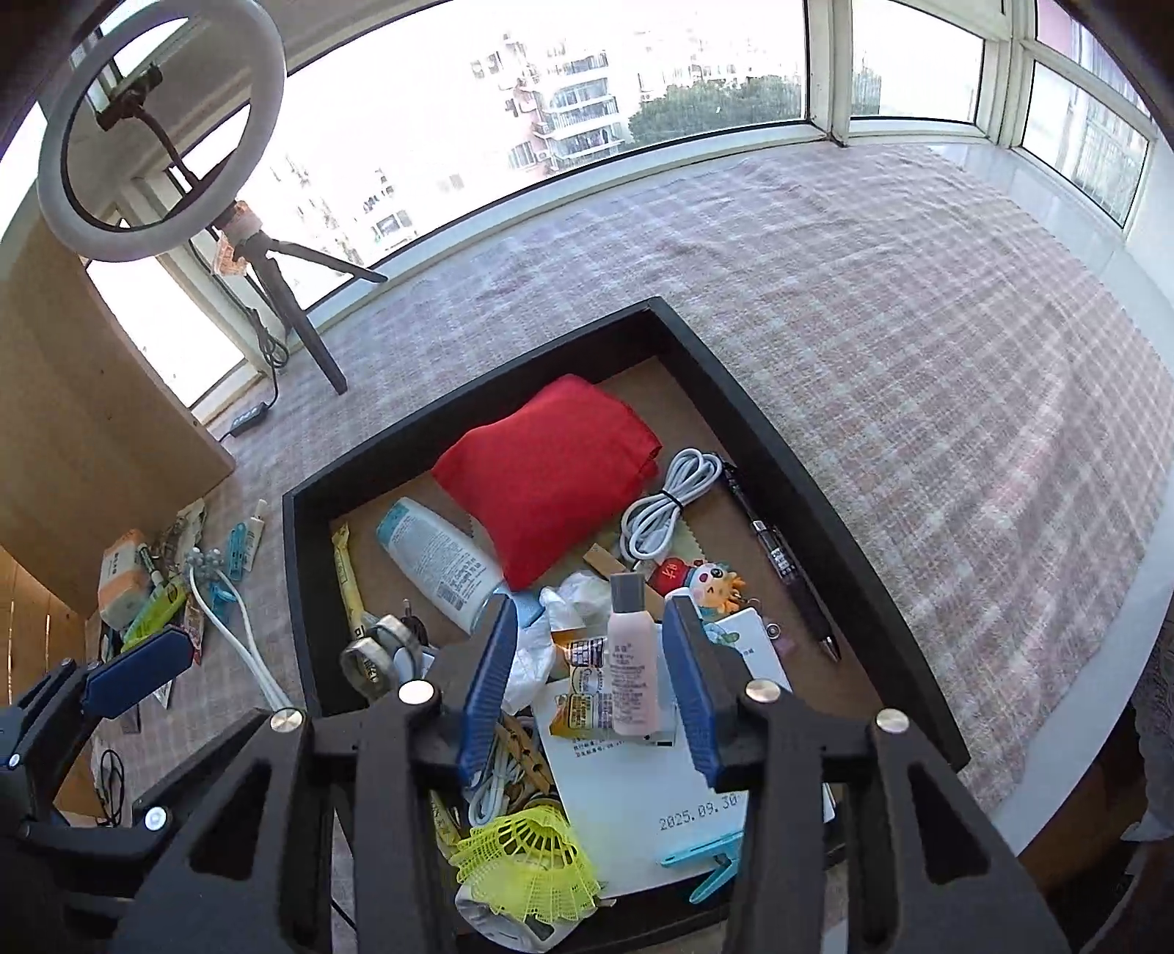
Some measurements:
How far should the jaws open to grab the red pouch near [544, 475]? Around 11.0cm
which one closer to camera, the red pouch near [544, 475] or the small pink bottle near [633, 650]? The small pink bottle
